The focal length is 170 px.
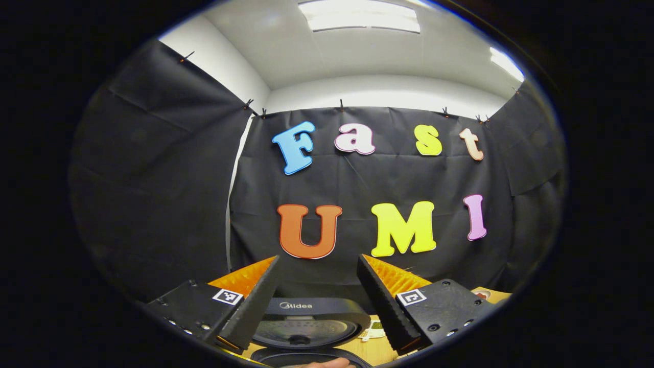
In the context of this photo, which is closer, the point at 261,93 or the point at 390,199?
the point at 390,199

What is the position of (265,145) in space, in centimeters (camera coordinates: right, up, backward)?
(-38.8, 29.4, -95.4)

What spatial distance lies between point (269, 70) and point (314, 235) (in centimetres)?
210.9

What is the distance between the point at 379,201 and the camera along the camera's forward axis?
0.778 metres

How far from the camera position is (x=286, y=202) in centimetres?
81.4

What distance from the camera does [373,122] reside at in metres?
0.929

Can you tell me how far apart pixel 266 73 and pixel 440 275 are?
2665 mm

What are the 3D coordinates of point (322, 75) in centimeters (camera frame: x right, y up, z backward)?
(-4.8, 154.8, -157.7)

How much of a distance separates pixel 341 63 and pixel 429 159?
1623mm

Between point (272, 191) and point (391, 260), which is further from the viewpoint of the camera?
point (272, 191)

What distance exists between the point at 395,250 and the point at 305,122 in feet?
3.222

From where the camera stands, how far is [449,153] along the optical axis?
79.7 centimetres

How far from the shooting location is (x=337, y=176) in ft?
2.770

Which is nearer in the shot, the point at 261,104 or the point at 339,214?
the point at 339,214

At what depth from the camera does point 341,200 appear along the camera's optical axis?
797 mm

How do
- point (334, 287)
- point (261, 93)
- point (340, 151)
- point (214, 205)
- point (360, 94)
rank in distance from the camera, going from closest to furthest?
1. point (334, 287)
2. point (214, 205)
3. point (340, 151)
4. point (360, 94)
5. point (261, 93)

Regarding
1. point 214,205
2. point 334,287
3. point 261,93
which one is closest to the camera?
point 334,287

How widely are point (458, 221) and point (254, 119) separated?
1.513 m

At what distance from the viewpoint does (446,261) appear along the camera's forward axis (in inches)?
22.92

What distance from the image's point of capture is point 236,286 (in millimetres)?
76

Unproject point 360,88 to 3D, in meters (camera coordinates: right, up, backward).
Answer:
(0.344, 1.128, -1.346)

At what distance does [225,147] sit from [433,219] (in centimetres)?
123.6

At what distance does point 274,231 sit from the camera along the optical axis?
2.477 feet
